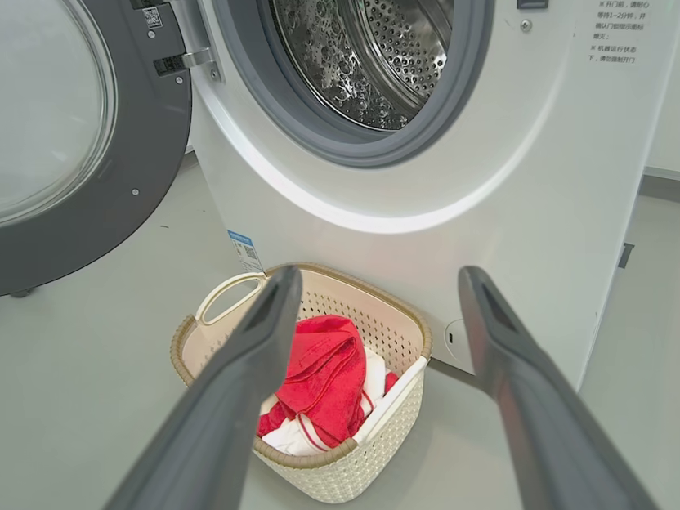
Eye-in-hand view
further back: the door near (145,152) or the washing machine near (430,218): door
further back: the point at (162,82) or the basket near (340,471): point at (162,82)
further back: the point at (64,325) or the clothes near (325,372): point at (64,325)
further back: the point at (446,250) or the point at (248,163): point at (248,163)
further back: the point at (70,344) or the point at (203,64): point at (70,344)
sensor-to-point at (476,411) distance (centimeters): 54
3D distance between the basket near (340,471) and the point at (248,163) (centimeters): 40
